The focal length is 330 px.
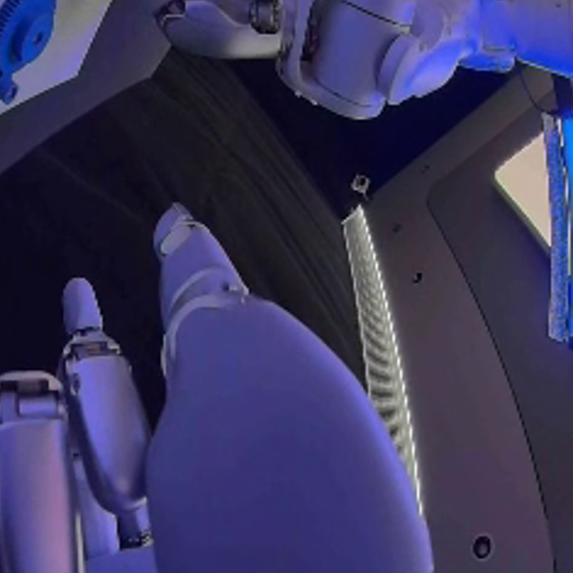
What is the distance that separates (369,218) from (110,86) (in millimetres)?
2358

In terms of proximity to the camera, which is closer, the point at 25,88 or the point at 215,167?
the point at 25,88

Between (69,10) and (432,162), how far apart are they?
109.11 inches

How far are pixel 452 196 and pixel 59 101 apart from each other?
7.829 ft

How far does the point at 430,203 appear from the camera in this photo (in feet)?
7.58

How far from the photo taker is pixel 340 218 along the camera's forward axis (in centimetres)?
280.0

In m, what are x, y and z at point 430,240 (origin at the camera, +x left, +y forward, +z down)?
(-0.935, 2.114, -0.252)

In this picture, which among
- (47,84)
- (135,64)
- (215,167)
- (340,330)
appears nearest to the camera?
(47,84)

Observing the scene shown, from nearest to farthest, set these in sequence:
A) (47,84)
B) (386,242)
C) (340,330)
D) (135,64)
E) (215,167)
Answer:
(47,84) < (135,64) < (215,167) < (340,330) < (386,242)

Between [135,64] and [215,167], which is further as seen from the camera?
[215,167]

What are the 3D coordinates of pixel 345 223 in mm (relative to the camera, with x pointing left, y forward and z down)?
(-487, 2756, -415)

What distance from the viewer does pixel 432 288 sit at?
74.10 inches

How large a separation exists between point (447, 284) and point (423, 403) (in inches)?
23.88

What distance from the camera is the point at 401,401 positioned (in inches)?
62.49

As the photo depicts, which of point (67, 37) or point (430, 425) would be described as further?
point (430, 425)

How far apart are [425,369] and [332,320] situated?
518 mm

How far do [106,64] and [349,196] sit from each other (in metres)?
2.44

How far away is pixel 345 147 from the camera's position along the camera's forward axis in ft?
8.43

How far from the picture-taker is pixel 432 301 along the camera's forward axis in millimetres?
1834

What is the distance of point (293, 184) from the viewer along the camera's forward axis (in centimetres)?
221.8

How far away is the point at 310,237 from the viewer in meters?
2.02

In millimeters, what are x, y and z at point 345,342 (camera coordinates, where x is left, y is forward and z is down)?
(-321, 1802, 233)

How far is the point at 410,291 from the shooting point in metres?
1.97
